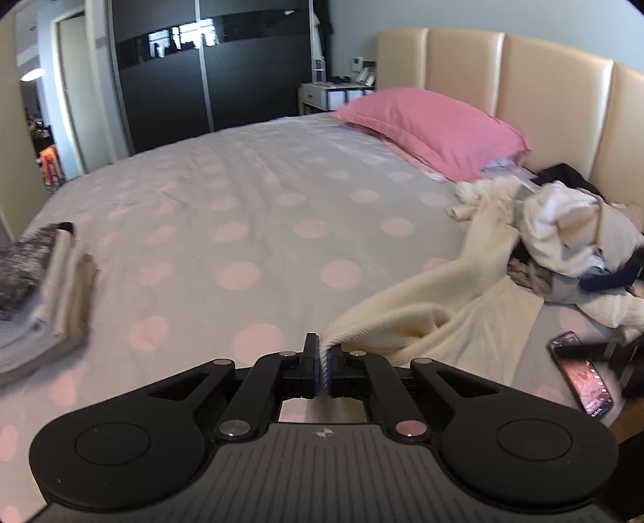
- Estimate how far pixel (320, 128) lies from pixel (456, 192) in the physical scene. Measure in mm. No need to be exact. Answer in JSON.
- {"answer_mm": 799}
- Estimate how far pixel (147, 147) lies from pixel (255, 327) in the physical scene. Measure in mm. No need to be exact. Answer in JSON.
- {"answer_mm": 2335}
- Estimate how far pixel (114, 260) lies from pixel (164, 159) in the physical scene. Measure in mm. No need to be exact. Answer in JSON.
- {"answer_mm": 737}
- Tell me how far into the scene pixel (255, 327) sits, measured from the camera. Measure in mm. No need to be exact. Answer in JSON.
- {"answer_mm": 426}
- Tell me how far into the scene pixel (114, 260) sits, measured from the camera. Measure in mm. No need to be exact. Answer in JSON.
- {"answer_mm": 562}
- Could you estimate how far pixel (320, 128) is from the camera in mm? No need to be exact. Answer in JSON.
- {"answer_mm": 1275}
